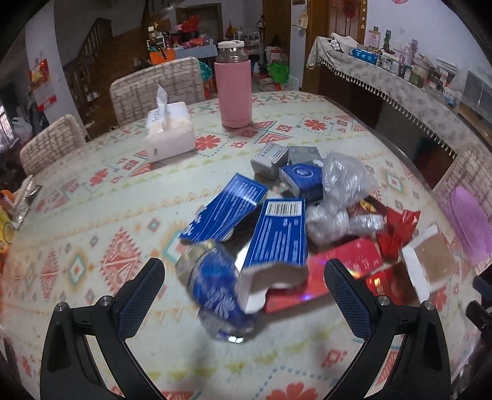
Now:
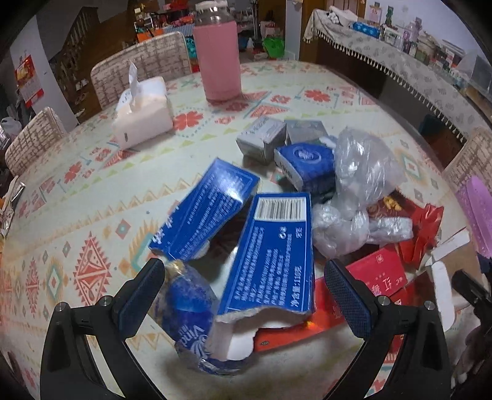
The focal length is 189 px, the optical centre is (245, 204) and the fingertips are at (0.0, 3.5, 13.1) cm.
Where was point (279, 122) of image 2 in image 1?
[283, 148]
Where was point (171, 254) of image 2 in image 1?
[200, 241]
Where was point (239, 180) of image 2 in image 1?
[254, 189]
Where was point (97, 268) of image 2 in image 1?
[127, 256]
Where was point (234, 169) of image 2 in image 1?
[249, 181]
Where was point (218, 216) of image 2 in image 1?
[238, 214]
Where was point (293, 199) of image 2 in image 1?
[292, 202]
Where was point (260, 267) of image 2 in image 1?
[270, 241]
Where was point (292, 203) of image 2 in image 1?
[292, 205]
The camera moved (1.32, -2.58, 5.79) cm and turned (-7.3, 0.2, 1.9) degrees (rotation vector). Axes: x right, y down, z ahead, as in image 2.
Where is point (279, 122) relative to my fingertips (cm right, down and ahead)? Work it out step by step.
Match in image 1: (283, 148)
Lens distortion: small
Corrected for the turn = (283, 148) rotated by (7.3, -0.2, -1.9) degrees = (282, 119)
Disparity in x = 282 - 279 = 3 px, too small to triangulate
Estimated depth ≈ 20.2 cm
Right of the camera ≈ 4.0 cm
Down from the camera ≈ -9.5 cm
From the fingertips = (right, down, depth) - fingertips = (4.0, -9.5, 20.2) - (0.0, 3.5, 13.1) = (4.0, -13.0, 7.1) cm
Would the fingertips close on that exact spot? no
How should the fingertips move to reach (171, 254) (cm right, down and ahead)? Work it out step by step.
Match in image 1: (200, 241)
Lens distortion: too large to triangulate
Estimated depth ≈ 14.6 cm
Right of the camera ≈ -6.2 cm
Down from the camera ≈ 4.2 cm
From the fingertips = (right, down, depth) - fingertips = (-6.2, 4.2, 14.6) - (0.0, 3.5, 13.1) = (-6.2, 0.7, 1.5) cm
Would the fingertips close on that exact spot? no
